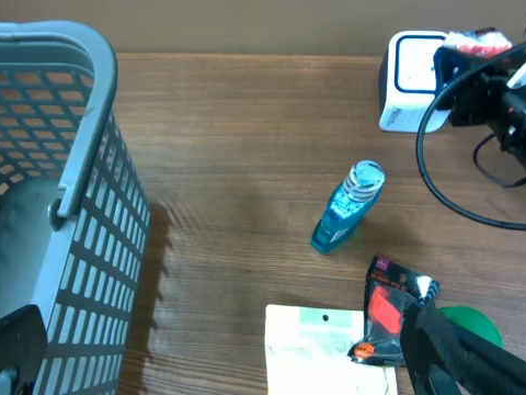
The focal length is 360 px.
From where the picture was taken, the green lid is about 0.355 meters away.
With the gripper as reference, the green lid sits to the right.
